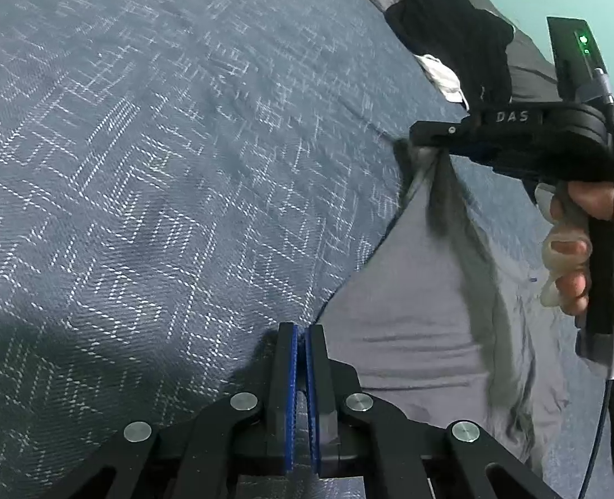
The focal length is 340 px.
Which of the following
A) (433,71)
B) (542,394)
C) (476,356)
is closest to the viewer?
(476,356)

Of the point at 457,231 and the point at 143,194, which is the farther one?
the point at 457,231

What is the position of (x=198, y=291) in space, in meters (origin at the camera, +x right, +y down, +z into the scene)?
(-0.039, 0.015, 0.120)

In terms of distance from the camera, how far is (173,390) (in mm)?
103

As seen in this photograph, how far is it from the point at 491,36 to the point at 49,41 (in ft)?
2.700

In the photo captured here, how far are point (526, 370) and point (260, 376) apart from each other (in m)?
0.281

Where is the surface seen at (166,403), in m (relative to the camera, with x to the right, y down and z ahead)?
(-0.046, 0.051, 0.100)

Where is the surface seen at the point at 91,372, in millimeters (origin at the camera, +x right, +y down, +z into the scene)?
(-67, 39, 88)

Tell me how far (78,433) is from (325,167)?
173mm

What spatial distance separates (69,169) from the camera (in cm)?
10.0

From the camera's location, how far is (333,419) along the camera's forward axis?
0.078 metres

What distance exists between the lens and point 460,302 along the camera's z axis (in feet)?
0.736

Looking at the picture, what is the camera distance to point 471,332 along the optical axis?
0.221 metres

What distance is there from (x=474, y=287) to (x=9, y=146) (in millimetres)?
293

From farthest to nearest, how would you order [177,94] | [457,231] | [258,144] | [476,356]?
1. [457,231]
2. [476,356]
3. [258,144]
4. [177,94]

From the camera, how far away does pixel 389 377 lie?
0.160 meters

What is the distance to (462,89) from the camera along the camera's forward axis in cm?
52.0

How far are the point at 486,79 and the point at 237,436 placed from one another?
0.749m

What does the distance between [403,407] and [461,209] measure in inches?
7.47

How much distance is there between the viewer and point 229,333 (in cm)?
12.3

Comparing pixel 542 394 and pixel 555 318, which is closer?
pixel 542 394

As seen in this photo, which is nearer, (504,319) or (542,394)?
(504,319)

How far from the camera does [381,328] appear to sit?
0.170 m
